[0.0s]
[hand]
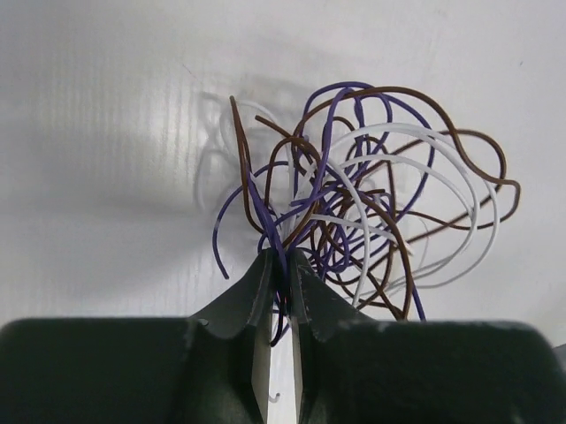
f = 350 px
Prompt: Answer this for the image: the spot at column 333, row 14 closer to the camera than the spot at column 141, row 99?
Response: No.

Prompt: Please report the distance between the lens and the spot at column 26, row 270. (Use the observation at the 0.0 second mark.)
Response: 13.8 cm.

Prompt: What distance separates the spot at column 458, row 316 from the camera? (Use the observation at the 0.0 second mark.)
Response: 27.8 cm.

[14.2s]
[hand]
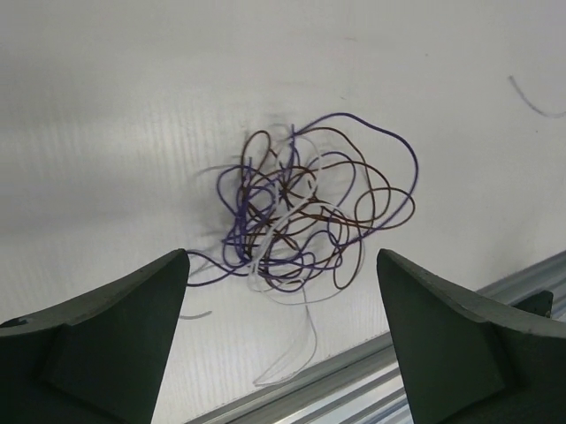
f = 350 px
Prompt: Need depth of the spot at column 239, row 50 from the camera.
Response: 22.3 cm.

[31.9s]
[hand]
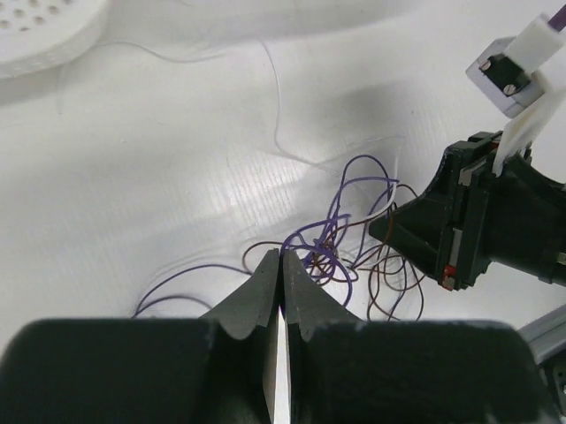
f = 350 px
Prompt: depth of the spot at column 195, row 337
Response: 3.2 cm.

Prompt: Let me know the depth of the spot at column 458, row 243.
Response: 23.5 cm.

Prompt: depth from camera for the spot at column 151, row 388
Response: 3.0 cm.

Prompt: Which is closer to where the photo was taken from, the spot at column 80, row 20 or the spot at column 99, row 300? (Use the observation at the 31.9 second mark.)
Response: The spot at column 80, row 20.

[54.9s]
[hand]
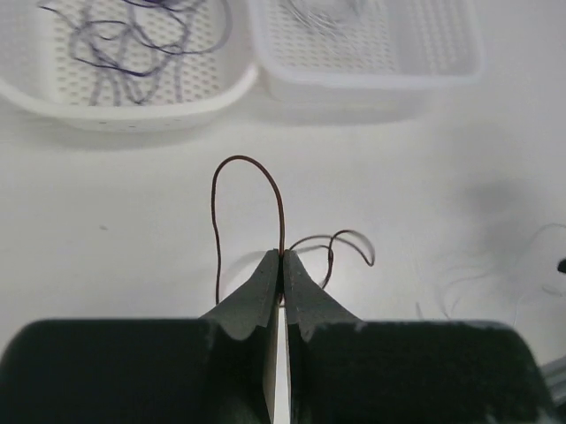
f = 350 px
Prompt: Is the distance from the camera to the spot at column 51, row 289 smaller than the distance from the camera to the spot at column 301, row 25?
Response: Yes.

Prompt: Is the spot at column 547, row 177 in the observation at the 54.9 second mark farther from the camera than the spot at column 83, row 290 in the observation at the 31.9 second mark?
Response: Yes.

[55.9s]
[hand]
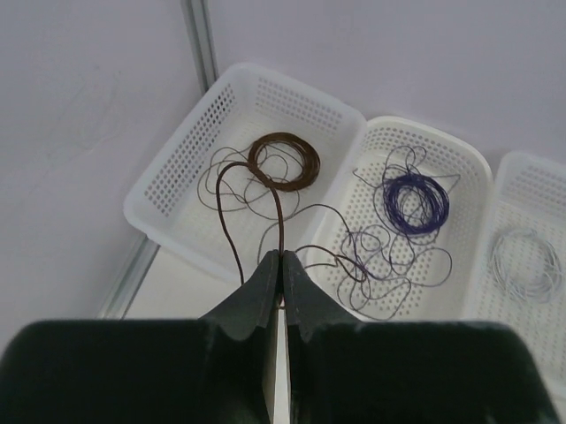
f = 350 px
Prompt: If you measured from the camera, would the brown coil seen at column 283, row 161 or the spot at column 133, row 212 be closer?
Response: The spot at column 133, row 212.

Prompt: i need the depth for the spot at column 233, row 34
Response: 56.3 cm.

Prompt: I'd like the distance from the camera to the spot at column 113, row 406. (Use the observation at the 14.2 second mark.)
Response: 8.8 cm.

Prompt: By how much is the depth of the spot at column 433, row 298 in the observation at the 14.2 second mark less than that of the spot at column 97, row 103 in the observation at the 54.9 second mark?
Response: 28.0 cm.

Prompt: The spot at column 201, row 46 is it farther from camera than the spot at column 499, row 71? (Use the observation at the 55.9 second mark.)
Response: Yes.

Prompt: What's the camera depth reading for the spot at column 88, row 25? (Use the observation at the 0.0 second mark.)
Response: 12.6 cm.

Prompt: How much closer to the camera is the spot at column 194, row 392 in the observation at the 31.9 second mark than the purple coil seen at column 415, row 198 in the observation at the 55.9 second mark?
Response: 59.9 cm.

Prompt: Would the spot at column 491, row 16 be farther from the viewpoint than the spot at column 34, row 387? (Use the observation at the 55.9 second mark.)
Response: Yes.

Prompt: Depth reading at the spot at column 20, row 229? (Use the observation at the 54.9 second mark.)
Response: 33.6 cm.

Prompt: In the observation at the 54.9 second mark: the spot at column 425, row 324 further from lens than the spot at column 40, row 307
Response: No.

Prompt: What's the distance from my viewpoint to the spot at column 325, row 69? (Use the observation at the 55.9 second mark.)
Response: 56.4 cm.

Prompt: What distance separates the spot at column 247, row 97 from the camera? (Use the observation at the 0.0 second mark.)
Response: 15.7 cm.

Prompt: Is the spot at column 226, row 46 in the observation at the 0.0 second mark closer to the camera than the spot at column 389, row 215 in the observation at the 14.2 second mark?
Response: Yes.

